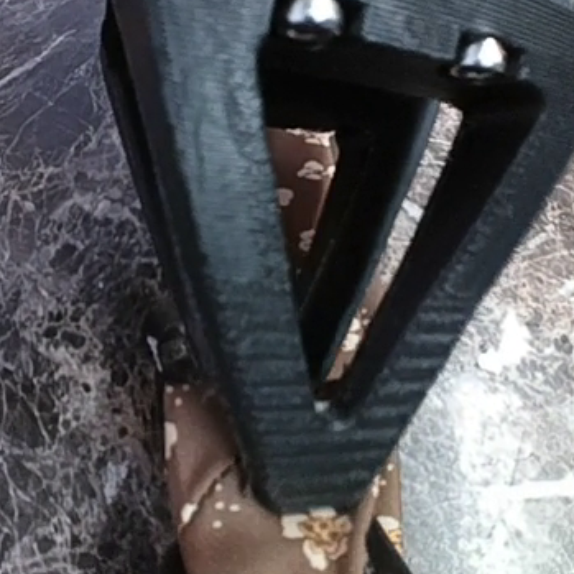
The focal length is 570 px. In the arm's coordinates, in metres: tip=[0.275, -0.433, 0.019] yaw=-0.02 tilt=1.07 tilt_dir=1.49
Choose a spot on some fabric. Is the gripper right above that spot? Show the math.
Fabric: at (262, 566)
Where the gripper would land: (282, 530)
Gap right in the image ≈ -0.006 m
Gap up in the image ≈ -0.008 m
Image right, in the arm's axes = (cos(yaw), sin(yaw)) = (cos(-0.02), sin(-0.02)) = (1.000, -0.020)
Image up, in the arm's axes = (-sin(yaw), cos(yaw)) = (0.020, 1.000)
Move = gap right × image right + gap up × image up = -0.006 × (1.000, -0.020) + (-0.008) × (0.020, 1.000) = (-0.006, -0.008) m
New position = tip + move = (0.275, -0.433) + (-0.006, -0.008) = (0.269, -0.441) m
Distance to move = √((-0.006)² + (-0.008)²) = 0.010 m
Lined up (within 0.02 m)? 0.010 < 0.02, so yes
